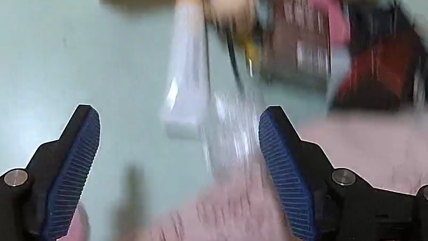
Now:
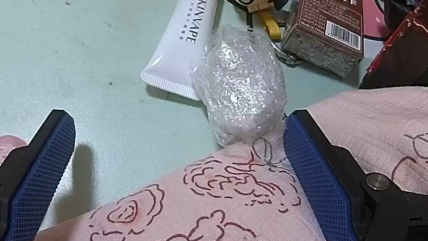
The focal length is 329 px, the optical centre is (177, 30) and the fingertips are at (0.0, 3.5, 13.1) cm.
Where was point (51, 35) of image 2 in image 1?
[57, 78]
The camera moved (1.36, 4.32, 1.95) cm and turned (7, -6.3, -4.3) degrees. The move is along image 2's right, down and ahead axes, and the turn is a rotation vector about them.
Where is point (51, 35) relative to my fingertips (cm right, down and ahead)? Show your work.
Match in image 1: (57, 78)
Lens distortion: small
Without the rotation = (57, 78) rotated by (-7, 6.3, 4.3) degrees = (90, 110)
Parallax in y = 110 − 35 = 75 px
Pixels from centre = 110 − 30 = 80 px
Depth = (focal length × move down − pixels from centre × move ahead) / parallax = (329 × 4.32 − 80 × 1.95) / 75 = (1421.28 − 156) / 75 = 1265.28 / 75 = 16.9 cm
Right of the camera ≈ -6.8 cm
Down from the camera ≈ 0.3 cm
From the fingertips = (right, down, depth) − fingertips = (-6.8, 0.3, 16.9) − (0.0, 3.5, 13.1) = (-6.8, -3.2, 3.8) cm
Is that point where the fingertips would close? no
